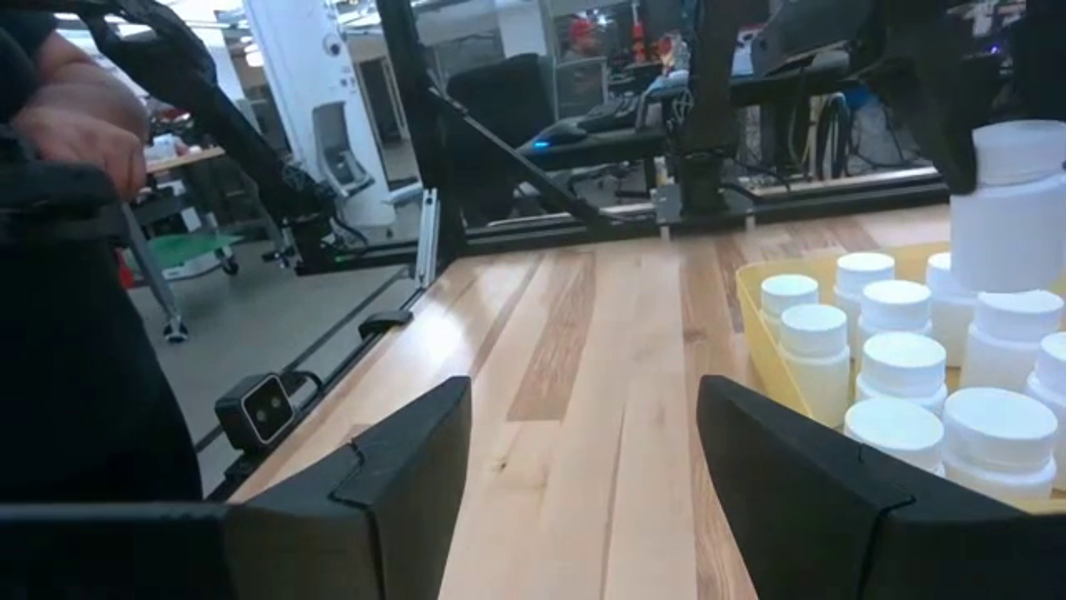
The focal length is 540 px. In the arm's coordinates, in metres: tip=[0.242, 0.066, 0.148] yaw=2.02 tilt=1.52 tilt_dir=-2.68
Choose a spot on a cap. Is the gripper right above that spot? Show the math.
Cap: at (1001, 427)
Where the gripper would land: below the image
Gap right in the image ≈ 0.162 m
Gap up in the image ≈ 0.084 m
Image right, in the arm's axes = (cos(yaw), sin(yaw)) = (cos(2.02), sin(2.02)) = (-0.434, 0.901)
Image up, in the arm's axes = (-sin(yaw), cos(yaw)) = (-0.901, -0.434)
Move = gap right × image right + gap up × image up = 0.162 × (-0.434, 0.901) + 0.084 × (-0.901, -0.434) = (-0.146, 0.110) m
Target = tip + move = (0.242, 0.066) + (-0.146, 0.110) = (0.096, 0.176) m
Distance to move = √((-0.146)² + 0.110²) = 0.183 m
Lined up (within 0.02 m)? 0.183 ≥ 0.02, so no
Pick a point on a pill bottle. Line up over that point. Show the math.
Pill bottle: at (905, 357)
Where the gripper would land: below the image
Gap right in the image ≈ 0.159 m
Gap up in the image ≈ 0.141 m
Image right, in the arm's axes = (cos(yaw), sin(yaw)) = (cos(2.02), sin(2.02)) = (-0.434, 0.901)
Image up, in the arm's axes = (-sin(yaw), cos(yaw)) = (-0.901, -0.434)
Move = gap right × image right + gap up × image up = 0.159 × (-0.434, 0.901) + 0.141 × (-0.901, -0.434) = (-0.196, 0.082) m
Target = tip + move = (0.242, 0.066) + (-0.196, 0.082) = (0.046, 0.148) m
Distance to move = √((-0.196)² + 0.082²) = 0.212 m
Lined up before the move (within 0.02 m)? 0.212 ≥ 0.02, so no
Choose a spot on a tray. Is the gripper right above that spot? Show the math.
Tray: at (911, 255)
Where the gripper would land: below the image
Gap right in the image ≈ 0.245 m
Gap up in the image ≈ 0.275 m
Image right, in the arm's axes = (cos(yaw), sin(yaw)) = (cos(2.02), sin(2.02)) = (-0.434, 0.901)
Image up, in the arm's axes = (-sin(yaw), cos(yaw)) = (-0.901, -0.434)
Move = gap right × image right + gap up × image up = 0.245 × (-0.434, 0.901) + 0.275 × (-0.901, -0.434) = (-0.354, 0.101) m
Target = tip + move = (0.242, 0.066) + (-0.354, 0.101) = (-0.112, 0.167) m
Distance to move = √((-0.354)² + 0.101²) = 0.368 m
Lined up (within 0.02 m)? 0.368 ≥ 0.02, so no
